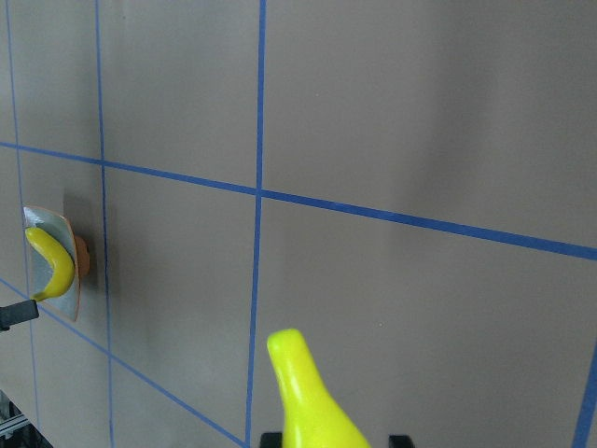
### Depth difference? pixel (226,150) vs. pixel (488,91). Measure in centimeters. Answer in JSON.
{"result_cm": 21.5}

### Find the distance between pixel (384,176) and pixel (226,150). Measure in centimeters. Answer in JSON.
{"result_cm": 24.4}

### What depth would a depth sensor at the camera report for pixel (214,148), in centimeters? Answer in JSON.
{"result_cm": 61.4}

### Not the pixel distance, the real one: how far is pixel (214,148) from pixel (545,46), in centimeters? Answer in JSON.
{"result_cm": 41.8}

